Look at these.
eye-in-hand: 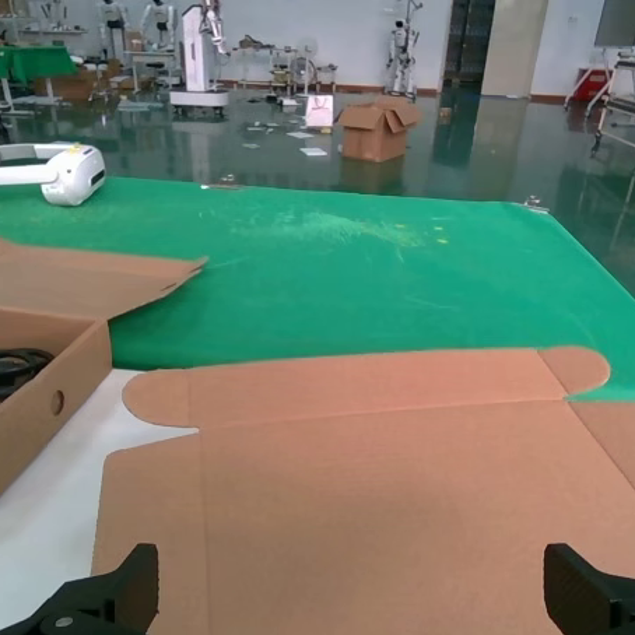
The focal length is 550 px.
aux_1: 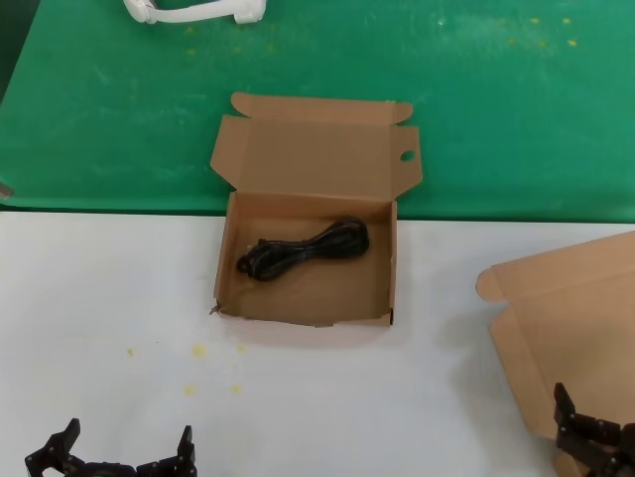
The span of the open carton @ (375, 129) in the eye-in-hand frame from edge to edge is 0.49 metres.
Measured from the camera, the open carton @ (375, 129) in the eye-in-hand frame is 3.60 metres away.
